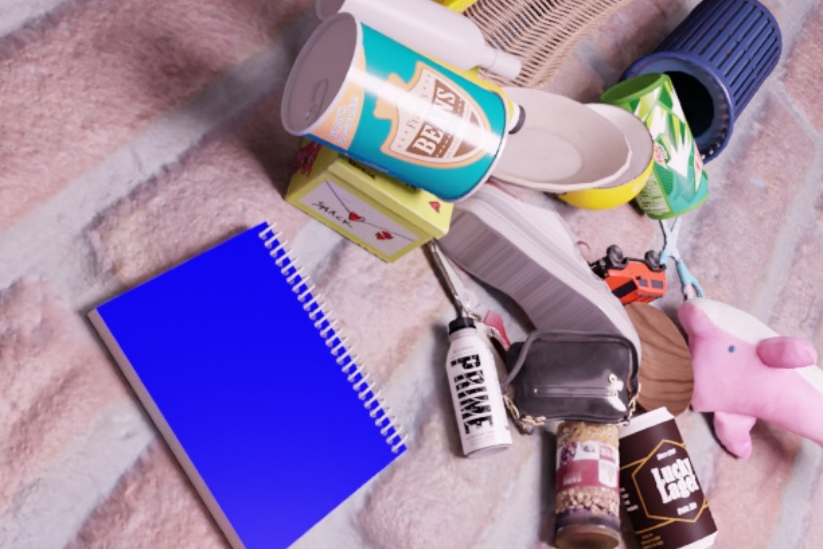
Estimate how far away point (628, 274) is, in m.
1.22
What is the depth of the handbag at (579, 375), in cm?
107.2
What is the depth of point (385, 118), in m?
0.91
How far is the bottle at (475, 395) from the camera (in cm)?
104.1
